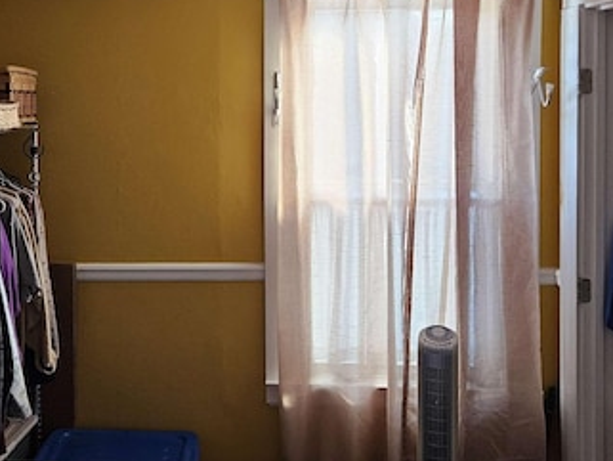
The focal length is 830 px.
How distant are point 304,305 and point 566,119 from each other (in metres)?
1.25

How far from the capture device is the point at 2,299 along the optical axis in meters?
2.69

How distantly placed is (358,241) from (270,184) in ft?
1.40

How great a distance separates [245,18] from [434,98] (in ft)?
2.74

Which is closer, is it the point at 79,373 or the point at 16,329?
the point at 16,329

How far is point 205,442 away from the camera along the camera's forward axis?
361 centimetres

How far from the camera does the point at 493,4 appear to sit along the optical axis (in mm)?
3309

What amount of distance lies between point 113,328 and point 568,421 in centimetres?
186

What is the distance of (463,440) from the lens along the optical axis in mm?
3538

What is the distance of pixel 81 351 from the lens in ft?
11.5

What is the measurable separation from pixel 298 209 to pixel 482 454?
4.03 ft

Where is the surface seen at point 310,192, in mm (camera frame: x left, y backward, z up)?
(-12, -3402, 159)

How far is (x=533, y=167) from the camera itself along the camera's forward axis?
3.37 metres

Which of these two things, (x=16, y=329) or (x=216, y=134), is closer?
(x=16, y=329)

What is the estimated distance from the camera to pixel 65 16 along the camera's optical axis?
10.8 feet

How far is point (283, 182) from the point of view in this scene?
11.1ft

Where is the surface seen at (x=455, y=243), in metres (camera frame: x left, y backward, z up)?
(-0.58, -3.41, -0.05)

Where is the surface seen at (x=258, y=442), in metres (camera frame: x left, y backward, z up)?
(0.21, -3.63, -0.90)

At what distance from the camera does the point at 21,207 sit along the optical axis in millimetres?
2941

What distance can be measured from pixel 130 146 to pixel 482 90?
1.44 metres

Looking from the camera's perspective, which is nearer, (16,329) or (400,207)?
(16,329)
